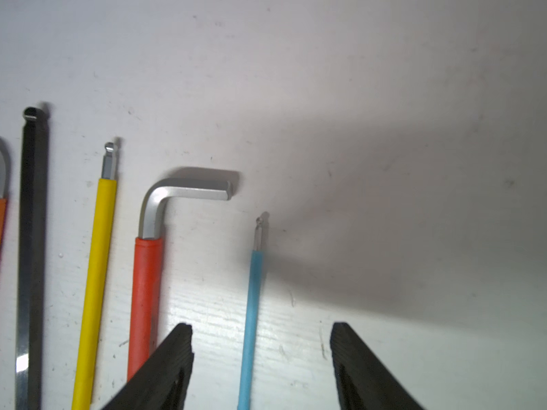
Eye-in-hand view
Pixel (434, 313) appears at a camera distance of 126 mm.
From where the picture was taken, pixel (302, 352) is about 132 mm away.
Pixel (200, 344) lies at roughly 136 mm from the camera.
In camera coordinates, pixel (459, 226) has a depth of 124 mm.
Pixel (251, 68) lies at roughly 126 mm from the camera.
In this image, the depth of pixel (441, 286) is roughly 126 mm.
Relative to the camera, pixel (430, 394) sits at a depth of 129 mm.
